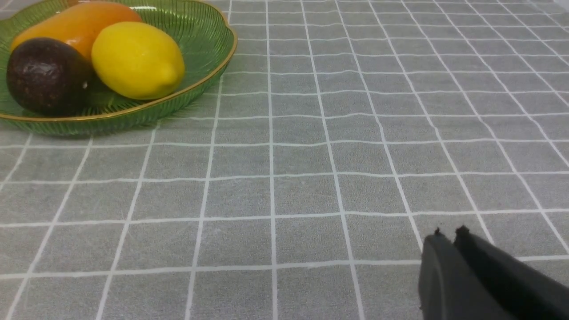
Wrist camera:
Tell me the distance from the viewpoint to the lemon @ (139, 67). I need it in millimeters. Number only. 327
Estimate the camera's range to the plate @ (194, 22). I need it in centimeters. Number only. 43.9
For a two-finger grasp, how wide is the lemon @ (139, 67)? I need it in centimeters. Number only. 7.4
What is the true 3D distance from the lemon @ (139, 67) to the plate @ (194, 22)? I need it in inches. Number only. 5.3
